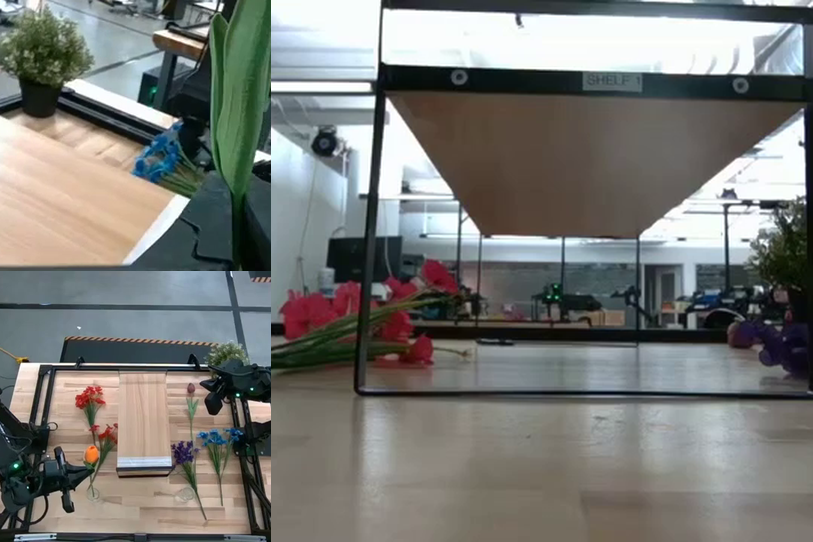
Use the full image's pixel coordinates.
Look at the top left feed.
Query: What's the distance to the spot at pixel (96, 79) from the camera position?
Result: approximately 331.0cm
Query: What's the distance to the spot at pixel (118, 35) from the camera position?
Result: approximately 467.5cm
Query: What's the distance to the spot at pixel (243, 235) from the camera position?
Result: approximately 8.5cm
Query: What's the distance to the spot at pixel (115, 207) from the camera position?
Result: approximately 38.4cm
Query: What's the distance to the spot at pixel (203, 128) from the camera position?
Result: approximately 73.9cm
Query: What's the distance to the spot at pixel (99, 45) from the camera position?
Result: approximately 417.6cm
